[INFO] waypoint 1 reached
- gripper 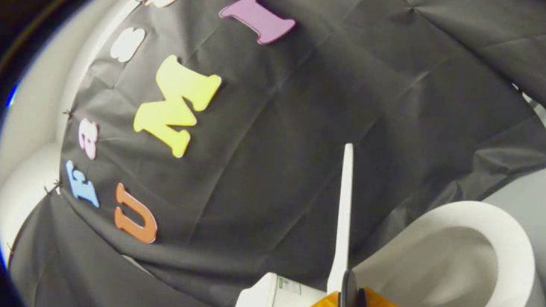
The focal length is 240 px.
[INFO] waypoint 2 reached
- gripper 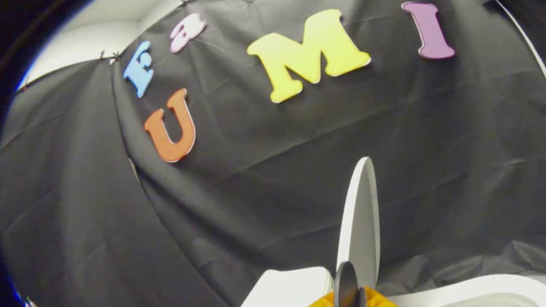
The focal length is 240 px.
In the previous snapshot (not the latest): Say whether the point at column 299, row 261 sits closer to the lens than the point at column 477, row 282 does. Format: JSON {"answer": false}
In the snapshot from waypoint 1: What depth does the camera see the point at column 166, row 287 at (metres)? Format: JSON {"answer_m": 1.258}
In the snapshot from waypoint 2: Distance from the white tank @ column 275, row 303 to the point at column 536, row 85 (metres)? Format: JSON {"answer_m": 1.223}
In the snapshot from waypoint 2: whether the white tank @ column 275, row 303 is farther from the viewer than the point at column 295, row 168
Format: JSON {"answer": false}
